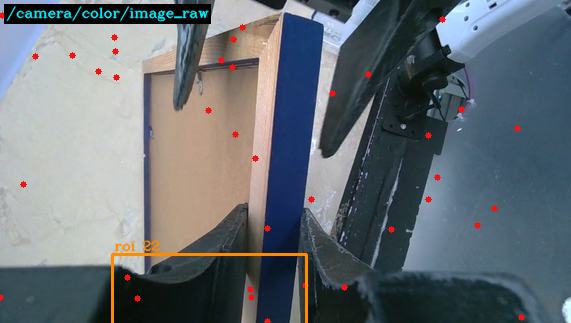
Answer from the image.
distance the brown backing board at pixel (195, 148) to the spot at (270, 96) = 0.123 m
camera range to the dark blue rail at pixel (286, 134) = 0.112 m
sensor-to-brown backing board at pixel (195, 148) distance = 0.215 m
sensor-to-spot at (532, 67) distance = 0.539 m
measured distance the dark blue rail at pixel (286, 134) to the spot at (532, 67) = 0.649 m
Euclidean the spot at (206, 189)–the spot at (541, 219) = 0.562 m
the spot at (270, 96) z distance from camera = 0.111 m
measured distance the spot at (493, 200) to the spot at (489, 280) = 0.563 m
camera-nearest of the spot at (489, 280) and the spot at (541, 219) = the spot at (489, 280)
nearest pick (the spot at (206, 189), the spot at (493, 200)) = the spot at (206, 189)
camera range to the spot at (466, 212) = 0.487 m
